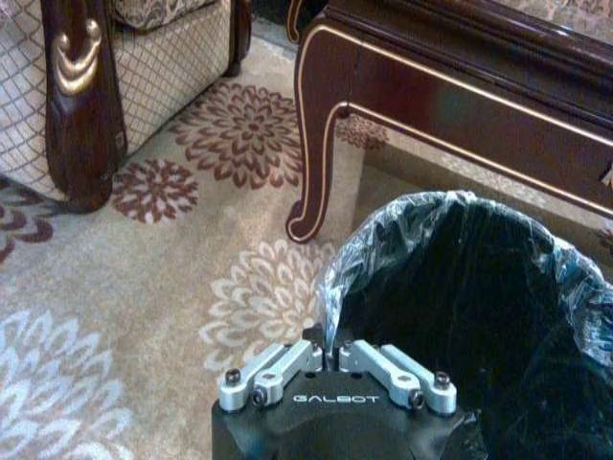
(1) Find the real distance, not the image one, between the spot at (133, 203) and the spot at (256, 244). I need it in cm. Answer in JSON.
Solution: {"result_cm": 32.3}
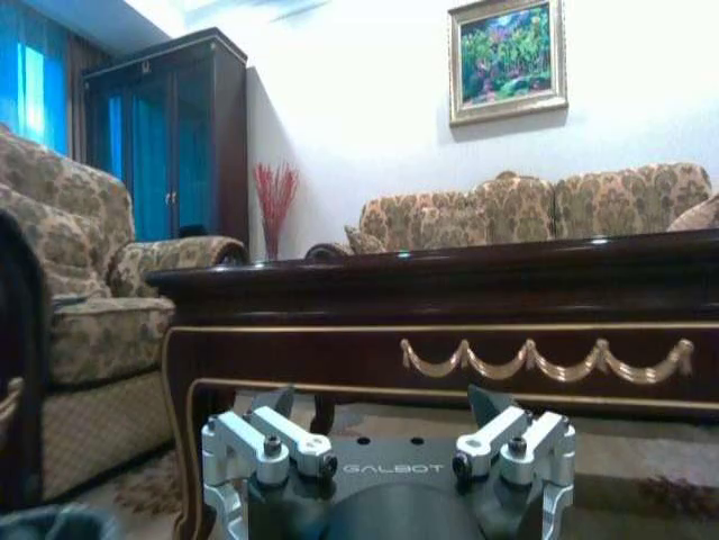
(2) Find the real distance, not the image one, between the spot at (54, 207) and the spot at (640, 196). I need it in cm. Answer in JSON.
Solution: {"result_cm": 294.9}
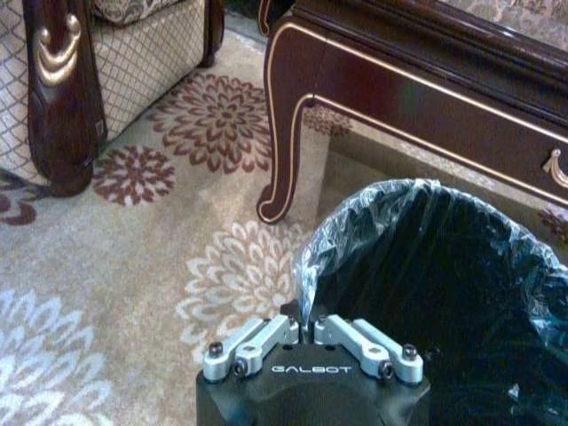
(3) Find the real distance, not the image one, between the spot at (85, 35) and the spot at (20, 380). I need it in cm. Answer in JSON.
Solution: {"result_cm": 52.3}
